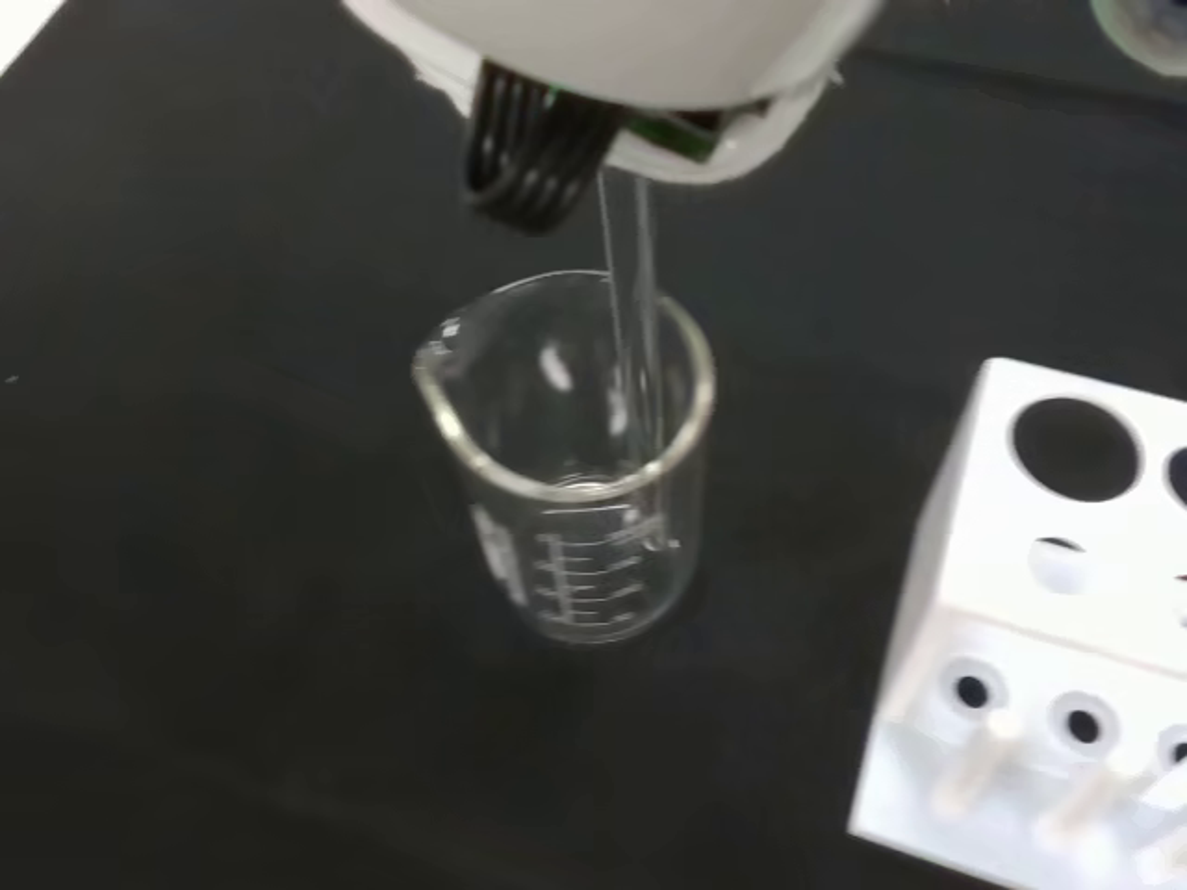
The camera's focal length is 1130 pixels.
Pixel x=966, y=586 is 3.4 in above the table.
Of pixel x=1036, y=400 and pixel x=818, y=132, pixel x=1036, y=400 is higher.
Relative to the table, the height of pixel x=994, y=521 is 3.4 in.
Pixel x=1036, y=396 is 3.3 in above the table.
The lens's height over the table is 12.6 in.
